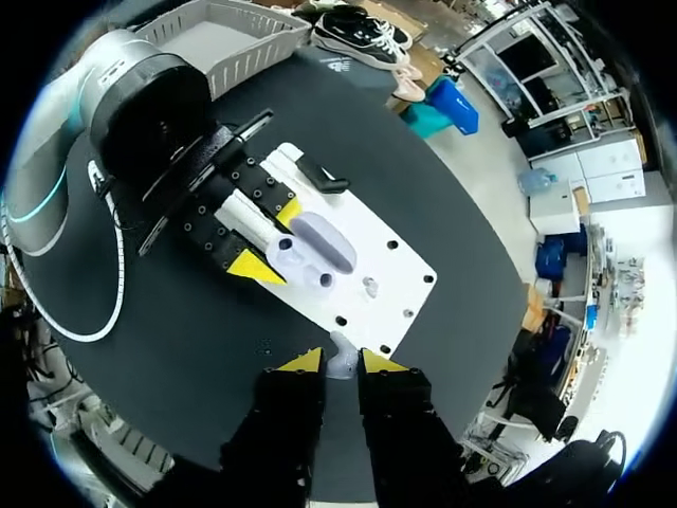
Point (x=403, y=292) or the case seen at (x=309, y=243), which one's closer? case seen at (x=309, y=243)
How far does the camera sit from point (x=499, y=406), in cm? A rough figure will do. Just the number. 169
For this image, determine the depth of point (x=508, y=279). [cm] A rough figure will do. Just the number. 42
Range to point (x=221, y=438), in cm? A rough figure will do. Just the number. 22
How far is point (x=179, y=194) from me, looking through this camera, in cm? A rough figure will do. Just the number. 10
